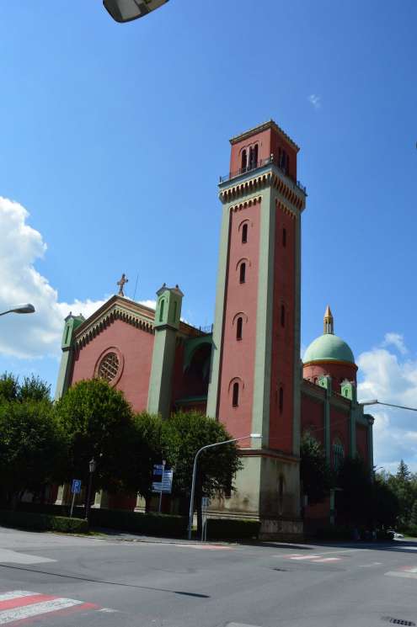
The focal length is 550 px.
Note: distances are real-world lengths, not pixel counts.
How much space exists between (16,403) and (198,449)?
12.1m

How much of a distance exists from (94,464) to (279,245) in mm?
23270

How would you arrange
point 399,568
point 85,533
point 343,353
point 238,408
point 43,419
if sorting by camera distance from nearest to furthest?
1. point 399,568
2. point 85,533
3. point 43,419
4. point 238,408
5. point 343,353

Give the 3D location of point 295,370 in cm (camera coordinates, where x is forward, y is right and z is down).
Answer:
(4378, 696, 459)

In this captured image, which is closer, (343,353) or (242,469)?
(242,469)

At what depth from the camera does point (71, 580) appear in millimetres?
11219

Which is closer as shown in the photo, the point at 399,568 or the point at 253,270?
the point at 399,568

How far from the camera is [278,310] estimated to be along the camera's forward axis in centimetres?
4316

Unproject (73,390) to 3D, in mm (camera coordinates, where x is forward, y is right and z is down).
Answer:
(38625, -9533, 5422)

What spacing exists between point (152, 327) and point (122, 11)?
4258cm

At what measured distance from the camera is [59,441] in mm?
32906

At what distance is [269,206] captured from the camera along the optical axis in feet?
147

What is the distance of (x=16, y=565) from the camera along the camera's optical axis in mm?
12977

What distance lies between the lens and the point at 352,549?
117 ft

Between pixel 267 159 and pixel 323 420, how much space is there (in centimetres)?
2542

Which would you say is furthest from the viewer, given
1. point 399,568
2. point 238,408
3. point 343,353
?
point 343,353

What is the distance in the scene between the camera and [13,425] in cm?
3266

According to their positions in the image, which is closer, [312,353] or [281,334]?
[281,334]

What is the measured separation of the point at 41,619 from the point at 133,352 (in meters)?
39.6

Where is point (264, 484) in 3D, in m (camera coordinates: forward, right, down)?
(36.78, 3.74, 11.52)

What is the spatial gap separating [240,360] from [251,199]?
1444cm

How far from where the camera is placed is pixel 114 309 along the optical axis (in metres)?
50.0

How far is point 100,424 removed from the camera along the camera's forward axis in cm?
3572
